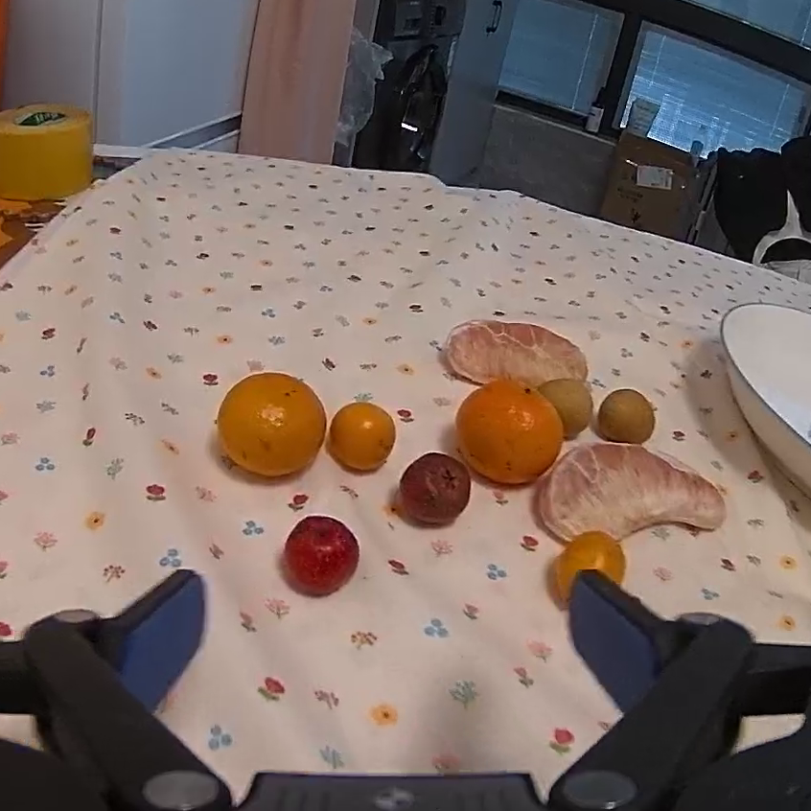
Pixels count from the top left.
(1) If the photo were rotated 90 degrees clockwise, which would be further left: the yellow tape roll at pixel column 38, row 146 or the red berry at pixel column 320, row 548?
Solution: The red berry
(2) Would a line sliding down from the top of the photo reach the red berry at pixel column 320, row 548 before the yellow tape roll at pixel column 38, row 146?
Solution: No
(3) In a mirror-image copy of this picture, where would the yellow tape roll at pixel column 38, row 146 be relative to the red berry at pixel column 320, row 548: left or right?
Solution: Right
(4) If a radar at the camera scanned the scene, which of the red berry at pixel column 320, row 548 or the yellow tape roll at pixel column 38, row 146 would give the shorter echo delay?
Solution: The red berry
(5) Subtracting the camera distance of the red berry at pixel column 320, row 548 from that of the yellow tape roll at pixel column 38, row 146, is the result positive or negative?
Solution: Positive
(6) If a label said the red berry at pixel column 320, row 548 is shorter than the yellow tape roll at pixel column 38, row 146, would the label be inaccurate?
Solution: No
